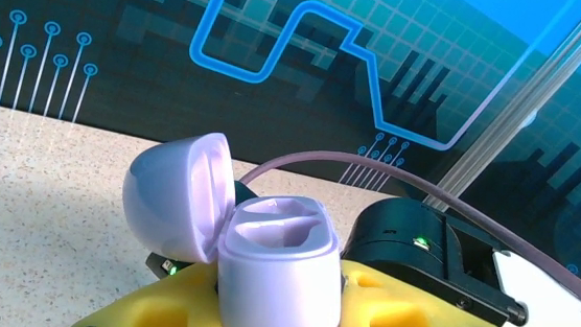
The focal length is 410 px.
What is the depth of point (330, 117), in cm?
72.4
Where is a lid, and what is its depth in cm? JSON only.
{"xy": [178, 184], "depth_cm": 6.7}
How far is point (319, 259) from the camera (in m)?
0.060
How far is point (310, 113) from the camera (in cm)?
70.5
